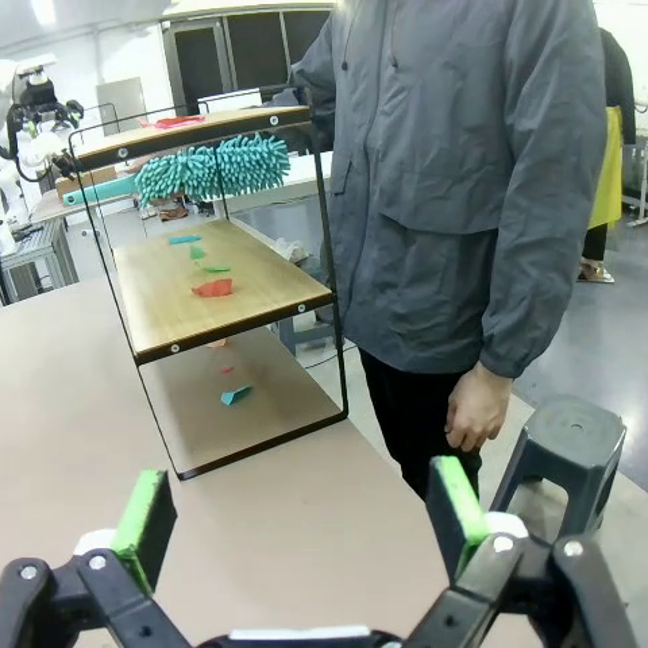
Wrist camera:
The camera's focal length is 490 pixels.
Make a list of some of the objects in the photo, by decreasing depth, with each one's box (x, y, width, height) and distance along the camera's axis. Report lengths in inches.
gray plastic stool: [491, 397, 134, 140], 37.9 in
green paper scrap: [221, 386, 31, 20], 24.4 in
red paper scrap: [192, 279, 40, 19], 20.7 in

